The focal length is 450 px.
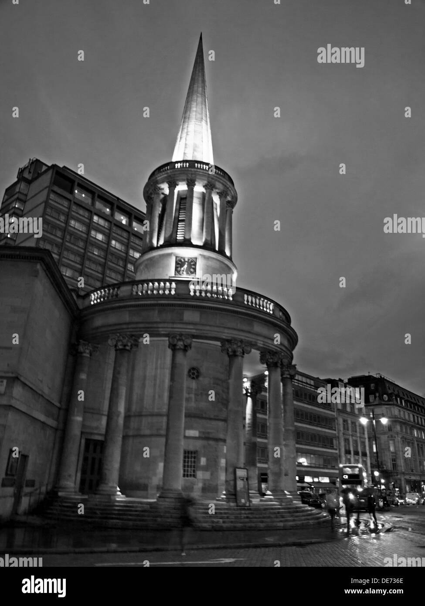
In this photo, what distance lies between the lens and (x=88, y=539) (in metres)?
16.9

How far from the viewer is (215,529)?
2136 centimetres

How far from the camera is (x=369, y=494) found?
24.5 metres

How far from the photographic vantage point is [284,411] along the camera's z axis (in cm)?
3092

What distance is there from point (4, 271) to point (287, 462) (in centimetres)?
2036

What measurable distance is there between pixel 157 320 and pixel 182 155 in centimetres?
1802

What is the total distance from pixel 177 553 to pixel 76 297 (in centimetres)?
1993

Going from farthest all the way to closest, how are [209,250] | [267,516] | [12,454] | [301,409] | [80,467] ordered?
[301,409] → [209,250] → [80,467] → [267,516] → [12,454]

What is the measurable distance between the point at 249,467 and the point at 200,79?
3530 centimetres

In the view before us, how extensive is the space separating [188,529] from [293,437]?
11.2 m

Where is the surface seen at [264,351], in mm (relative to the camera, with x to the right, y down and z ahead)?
(3323, 3114, 28828)

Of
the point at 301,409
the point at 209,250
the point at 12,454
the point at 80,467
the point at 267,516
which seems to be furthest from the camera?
the point at 301,409

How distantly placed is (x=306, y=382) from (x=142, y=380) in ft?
161

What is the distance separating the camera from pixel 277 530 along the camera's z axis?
72.5ft

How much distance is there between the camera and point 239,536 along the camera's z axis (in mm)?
19172

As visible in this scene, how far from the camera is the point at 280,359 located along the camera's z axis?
94.6ft

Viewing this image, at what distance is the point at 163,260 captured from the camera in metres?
33.8

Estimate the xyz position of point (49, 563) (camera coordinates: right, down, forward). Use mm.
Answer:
(-4407, 7034, 12133)

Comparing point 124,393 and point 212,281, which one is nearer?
point 124,393

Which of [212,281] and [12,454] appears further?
[212,281]

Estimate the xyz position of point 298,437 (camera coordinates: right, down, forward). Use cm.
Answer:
(1307, 2036, 6812)

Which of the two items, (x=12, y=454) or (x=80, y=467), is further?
(x=80, y=467)
